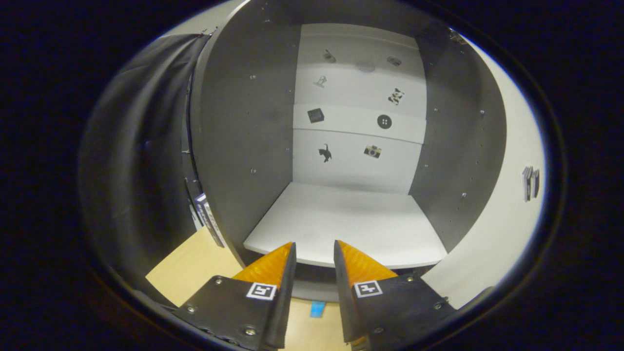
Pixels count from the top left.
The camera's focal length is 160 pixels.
measured depth of point (214, 237) - 503 mm
range to the cabinet at (243, 122) - 191 mm
estimated 3D distance, point (239, 263) to the cabinet at (243, 122) - 263 mm
